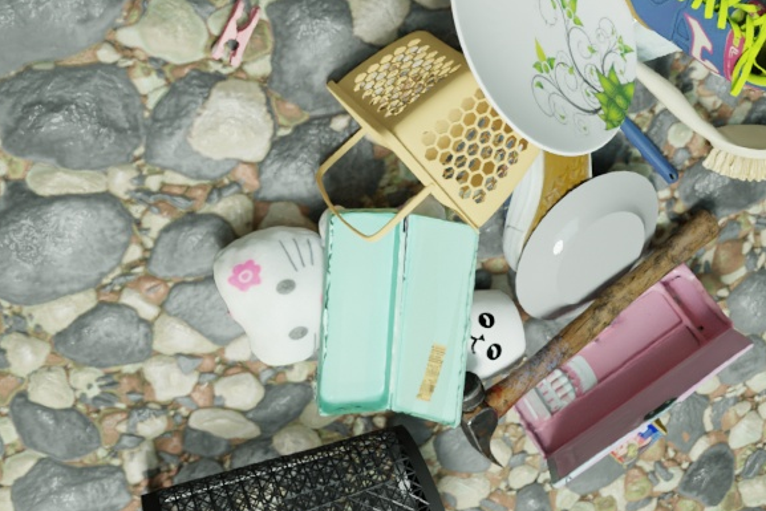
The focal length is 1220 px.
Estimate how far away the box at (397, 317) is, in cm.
106.0
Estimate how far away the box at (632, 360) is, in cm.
119.8
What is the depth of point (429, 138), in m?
0.958
